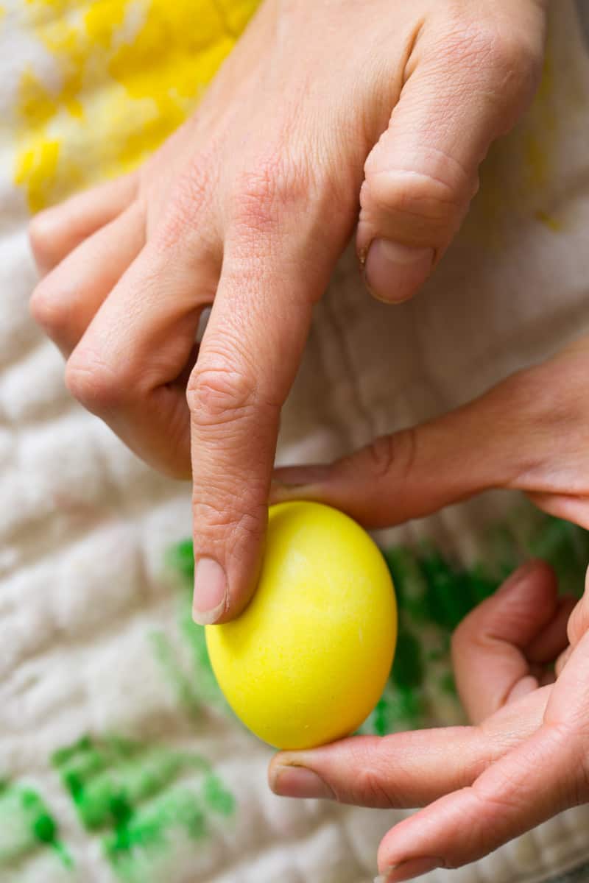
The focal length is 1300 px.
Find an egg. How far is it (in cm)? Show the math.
Position in the image: (310, 630)
Edge pixels: (283, 747), (336, 511)
Apparent span = sqrt((336 - 283)^2 + (747 - 511)^2) = 242 px
True span: about 5.4 cm
Depth = focal length * true span / apparent span = 1300 * 5.4 / 242 = 29.0 cm
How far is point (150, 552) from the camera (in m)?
0.35
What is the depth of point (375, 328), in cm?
35.0
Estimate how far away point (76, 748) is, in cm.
34.1
